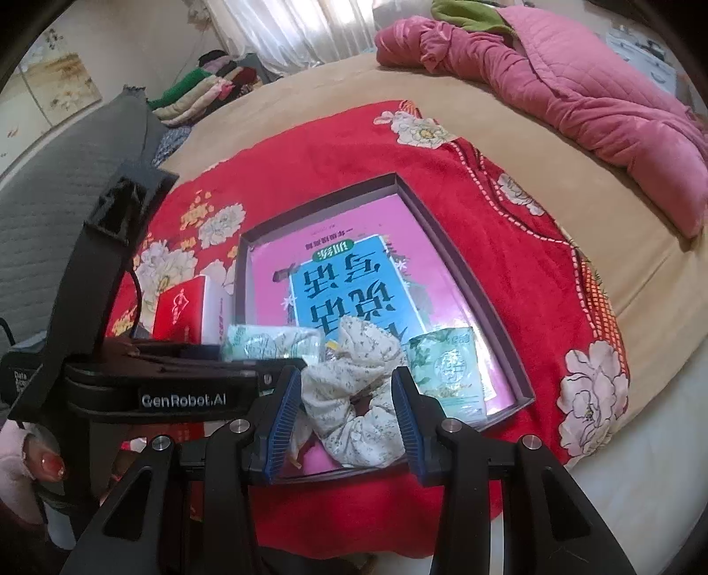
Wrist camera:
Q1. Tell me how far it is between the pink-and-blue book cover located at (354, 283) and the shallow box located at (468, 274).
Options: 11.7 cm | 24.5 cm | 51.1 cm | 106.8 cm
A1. 11.7 cm

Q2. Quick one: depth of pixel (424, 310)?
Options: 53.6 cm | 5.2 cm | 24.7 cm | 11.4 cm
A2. 24.7 cm

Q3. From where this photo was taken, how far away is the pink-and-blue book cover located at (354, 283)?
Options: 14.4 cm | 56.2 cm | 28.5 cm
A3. 28.5 cm

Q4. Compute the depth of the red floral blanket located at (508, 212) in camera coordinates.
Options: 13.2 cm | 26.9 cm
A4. 26.9 cm

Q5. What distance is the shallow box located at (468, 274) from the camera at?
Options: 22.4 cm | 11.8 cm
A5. 22.4 cm

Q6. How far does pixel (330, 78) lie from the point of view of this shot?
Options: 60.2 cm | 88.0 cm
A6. 88.0 cm

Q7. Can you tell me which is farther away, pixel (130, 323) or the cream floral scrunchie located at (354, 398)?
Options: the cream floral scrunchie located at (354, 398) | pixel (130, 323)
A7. pixel (130, 323)

